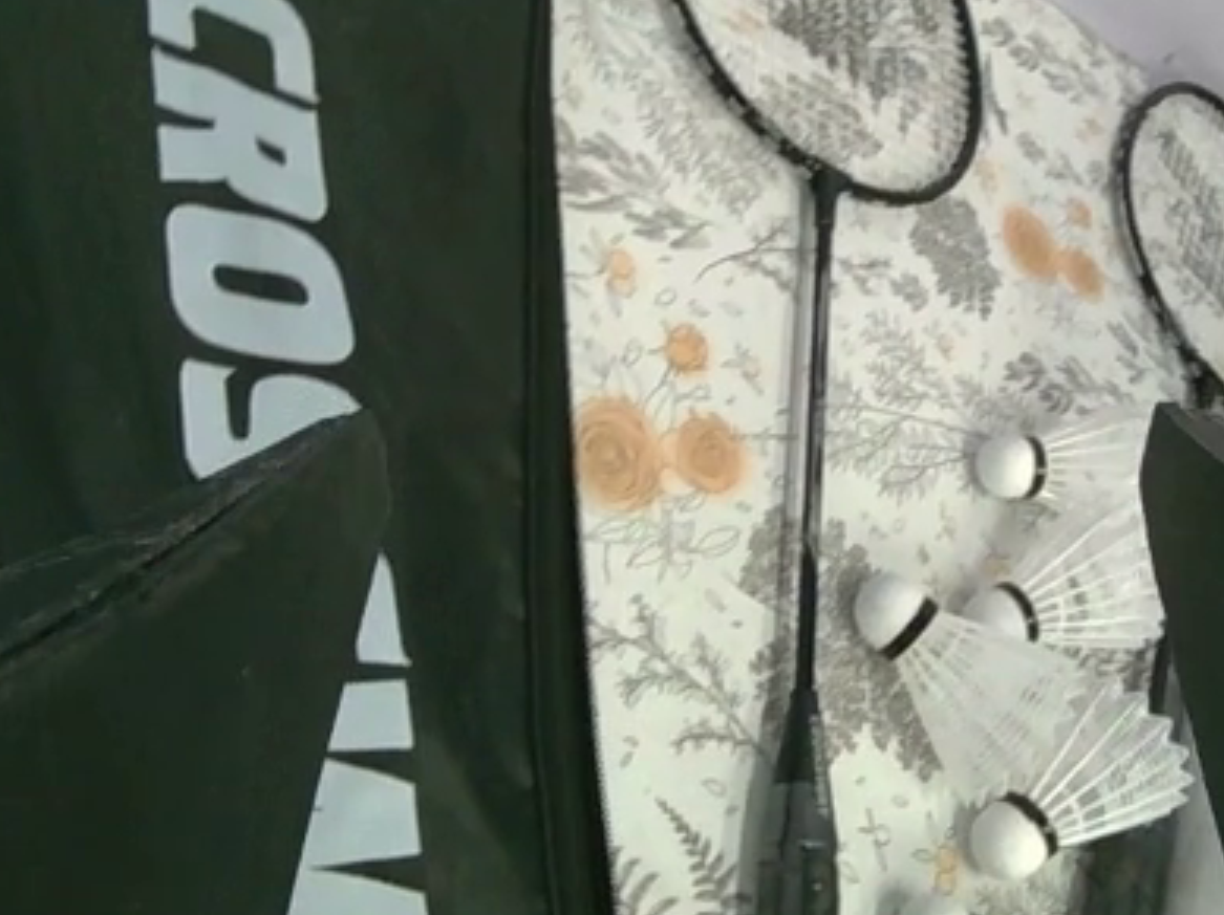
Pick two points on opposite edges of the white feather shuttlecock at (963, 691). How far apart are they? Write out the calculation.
Physical size ~ 8.3 cm
Edges: (858, 621), (1051, 750)
Size in pixels = sqrt((1051 - 858)**2 + (750 - 621)**2) = 232 px
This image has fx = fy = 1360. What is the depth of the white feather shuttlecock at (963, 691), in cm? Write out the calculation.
Depth = focal length * physical size / size in pixels = 1360 * 8.3 / 232 = 48.7 cm
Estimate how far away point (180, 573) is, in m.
0.099
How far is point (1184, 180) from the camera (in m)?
0.791
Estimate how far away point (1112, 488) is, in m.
0.557
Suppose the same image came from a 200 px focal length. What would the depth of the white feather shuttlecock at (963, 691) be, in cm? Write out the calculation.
Depth = focal length * physical size / size in pixels = 200 * 8.3 / 232 = 7.2 cm
